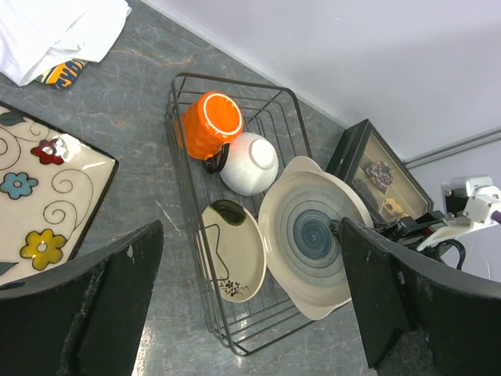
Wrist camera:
Question: Hey, the place where the square flower-patterned plate seen at (56, 178) is: how would the rack seen at (247, 327) have to move to get there, in the camera's left/right, up/down and forward/back?
Answer: Left by 25.4 cm / up by 25.0 cm / back by 11.4 cm

Question: Someone wants to drag the square flower-patterned plate seen at (56, 178) to the cream round plate seen at (239, 258). Do they drag it right or left in the picture?
Answer: Right

Question: Relative to the gripper, is the round glazed dish seen at (308, 197) on the right or the left in this photo?
Answer: Right

Question: The round glazed dish seen at (308, 197) stays where it is. Does the rack seen at (247, 327) need to move up or down in the image to get there?
Answer: Up

Question: The direction from the cream round plate seen at (239, 258) to the round glazed dish seen at (308, 197) in the image: down or up?
Answer: Up

